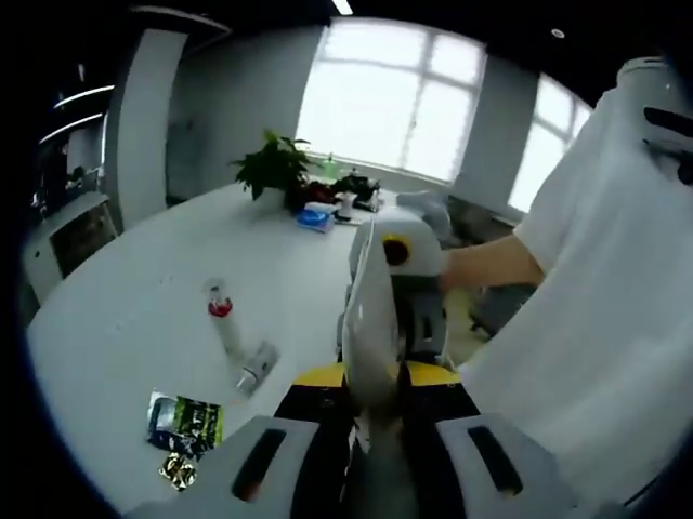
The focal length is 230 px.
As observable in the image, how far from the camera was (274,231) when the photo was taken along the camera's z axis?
2.694 feet

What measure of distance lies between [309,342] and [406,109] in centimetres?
221.6

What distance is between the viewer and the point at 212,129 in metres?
1.931

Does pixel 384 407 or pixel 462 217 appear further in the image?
pixel 462 217

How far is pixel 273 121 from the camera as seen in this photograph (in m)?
1.940

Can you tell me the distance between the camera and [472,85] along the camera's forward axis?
154.1 centimetres

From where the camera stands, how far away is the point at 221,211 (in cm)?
90.5

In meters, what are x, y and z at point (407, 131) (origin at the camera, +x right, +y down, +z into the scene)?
(0.376, -1.314, 1.929)

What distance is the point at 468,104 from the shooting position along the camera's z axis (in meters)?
1.661

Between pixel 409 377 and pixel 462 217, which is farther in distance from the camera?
pixel 462 217

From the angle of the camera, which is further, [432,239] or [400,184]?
[400,184]

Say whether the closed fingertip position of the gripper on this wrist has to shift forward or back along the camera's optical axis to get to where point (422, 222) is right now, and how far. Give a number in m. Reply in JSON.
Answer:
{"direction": "forward", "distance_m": 0.042}

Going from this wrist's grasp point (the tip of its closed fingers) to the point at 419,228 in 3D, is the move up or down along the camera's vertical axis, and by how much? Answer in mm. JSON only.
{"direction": "up", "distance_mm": 78}

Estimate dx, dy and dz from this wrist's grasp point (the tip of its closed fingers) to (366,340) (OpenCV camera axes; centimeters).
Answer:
(0.2, -2.3, -4.2)

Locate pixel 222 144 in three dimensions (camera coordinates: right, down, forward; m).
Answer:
(-1.763, -1.471, 2.047)

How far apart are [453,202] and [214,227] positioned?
1886 millimetres

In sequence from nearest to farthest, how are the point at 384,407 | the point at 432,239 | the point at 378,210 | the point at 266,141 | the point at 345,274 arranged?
the point at 384,407
the point at 432,239
the point at 345,274
the point at 266,141
the point at 378,210

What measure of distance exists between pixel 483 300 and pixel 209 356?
1396 mm

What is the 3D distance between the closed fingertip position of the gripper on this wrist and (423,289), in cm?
8.7

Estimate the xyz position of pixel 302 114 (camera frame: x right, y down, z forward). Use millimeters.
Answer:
(-692, -1590, 1931)

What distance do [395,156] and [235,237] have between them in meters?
1.833

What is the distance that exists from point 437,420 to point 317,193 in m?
1.069

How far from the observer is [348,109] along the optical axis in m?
1.882

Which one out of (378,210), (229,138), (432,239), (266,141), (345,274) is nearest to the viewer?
(432,239)

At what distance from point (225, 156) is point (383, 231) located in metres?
2.929

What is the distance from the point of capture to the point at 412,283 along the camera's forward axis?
187mm

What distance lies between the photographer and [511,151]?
5.742 feet
